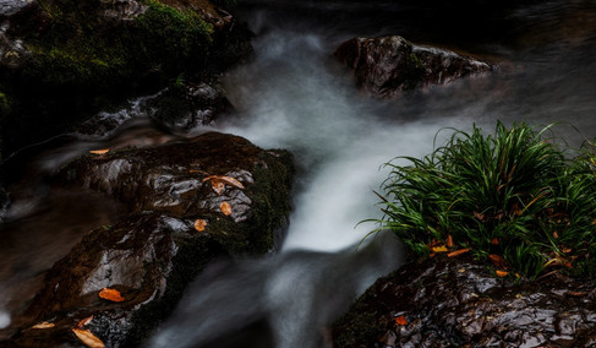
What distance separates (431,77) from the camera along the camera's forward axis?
6.72 metres

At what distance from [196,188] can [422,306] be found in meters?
2.19

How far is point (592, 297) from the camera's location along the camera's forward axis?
308 centimetres

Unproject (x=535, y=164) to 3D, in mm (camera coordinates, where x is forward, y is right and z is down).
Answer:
(3930, 2061, -77)

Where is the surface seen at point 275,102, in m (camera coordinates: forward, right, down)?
(6.92, -0.34, -1.10)

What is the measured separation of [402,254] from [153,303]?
2.26 m

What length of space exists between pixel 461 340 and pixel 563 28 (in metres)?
6.43

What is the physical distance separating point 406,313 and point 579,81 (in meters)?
5.08

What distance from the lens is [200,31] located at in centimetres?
624

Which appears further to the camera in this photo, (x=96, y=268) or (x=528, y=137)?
(x=528, y=137)

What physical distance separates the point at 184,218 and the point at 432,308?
2051 millimetres

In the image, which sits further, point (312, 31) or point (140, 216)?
point (312, 31)

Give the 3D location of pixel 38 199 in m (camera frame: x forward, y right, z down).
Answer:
(4.65, -2.72, 0.26)

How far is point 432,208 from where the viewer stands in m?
4.14

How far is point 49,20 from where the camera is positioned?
5112 mm

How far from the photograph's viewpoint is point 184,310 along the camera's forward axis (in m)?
3.39

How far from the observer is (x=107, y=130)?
18.6 ft

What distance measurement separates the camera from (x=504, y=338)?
9.29ft

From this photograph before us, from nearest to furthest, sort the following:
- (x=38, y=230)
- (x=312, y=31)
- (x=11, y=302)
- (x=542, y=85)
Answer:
(x=11, y=302) → (x=38, y=230) → (x=542, y=85) → (x=312, y=31)

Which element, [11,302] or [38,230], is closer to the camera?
[11,302]

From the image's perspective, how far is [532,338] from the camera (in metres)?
2.79

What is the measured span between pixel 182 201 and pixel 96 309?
126cm

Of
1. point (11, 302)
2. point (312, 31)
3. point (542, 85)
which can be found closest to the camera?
point (11, 302)
